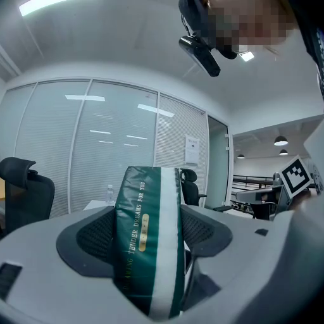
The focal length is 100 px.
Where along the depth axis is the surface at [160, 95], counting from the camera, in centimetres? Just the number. 142
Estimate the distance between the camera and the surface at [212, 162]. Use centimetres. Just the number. 233
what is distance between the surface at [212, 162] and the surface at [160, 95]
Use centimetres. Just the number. 193
